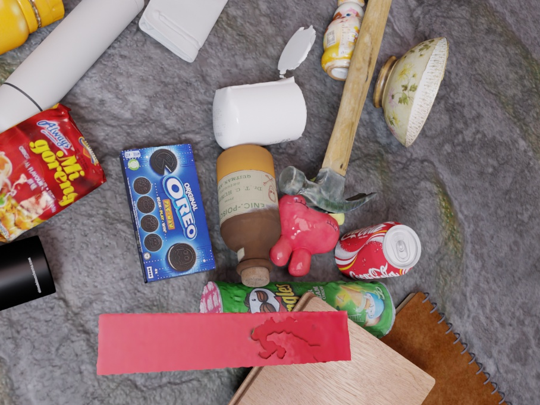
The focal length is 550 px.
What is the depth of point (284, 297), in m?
0.595
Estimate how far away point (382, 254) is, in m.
0.631
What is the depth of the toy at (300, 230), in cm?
66.8
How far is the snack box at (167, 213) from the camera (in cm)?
61.9
